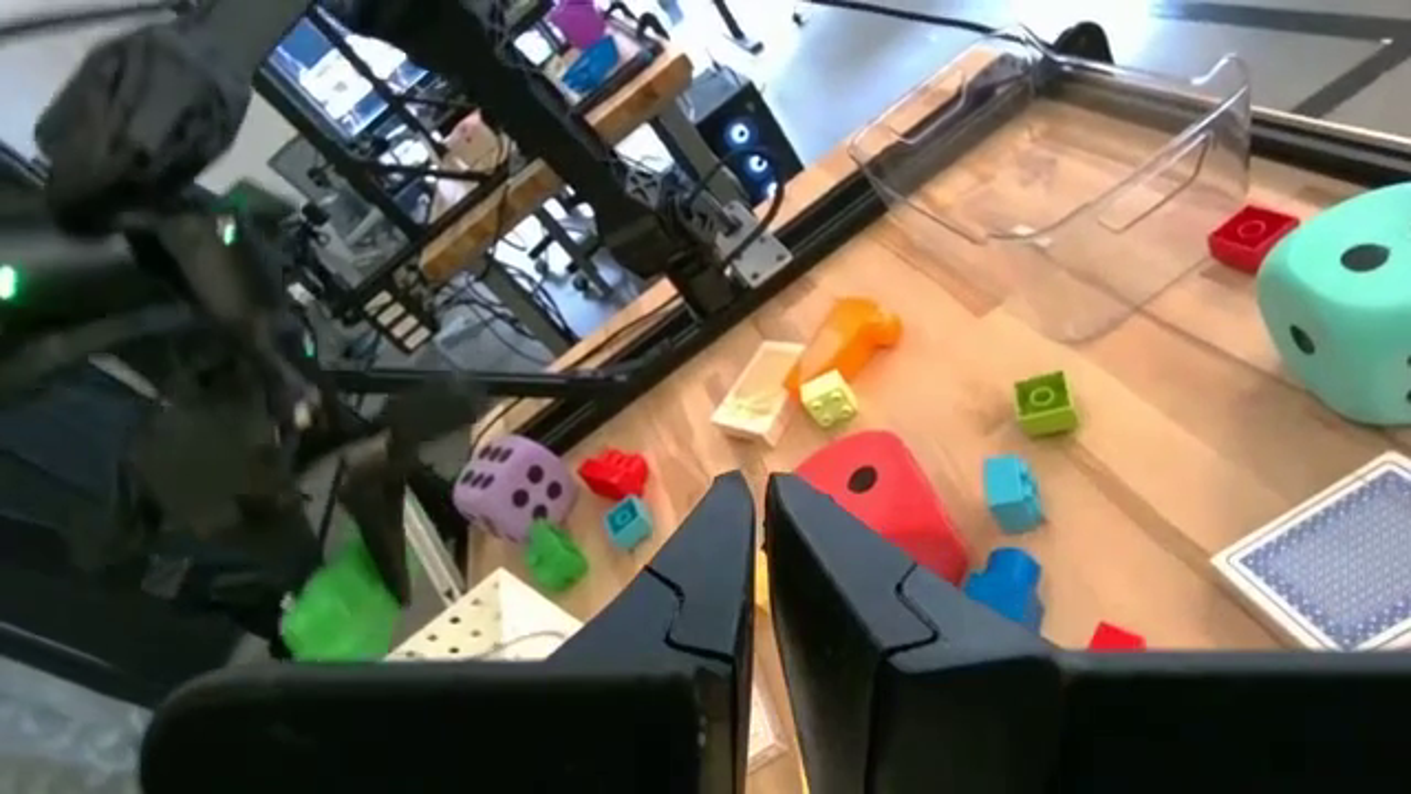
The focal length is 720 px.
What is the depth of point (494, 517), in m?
0.634
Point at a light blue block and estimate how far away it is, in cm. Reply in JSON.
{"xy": [1010, 486], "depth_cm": 39.7}
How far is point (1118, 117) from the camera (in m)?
0.591
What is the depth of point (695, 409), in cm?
67.3
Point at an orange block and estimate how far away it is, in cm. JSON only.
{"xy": [860, 329], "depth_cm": 56.8}
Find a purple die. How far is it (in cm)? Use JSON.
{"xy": [516, 486], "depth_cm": 64.0}
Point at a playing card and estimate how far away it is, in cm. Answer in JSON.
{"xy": [1319, 570], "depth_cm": 30.3}
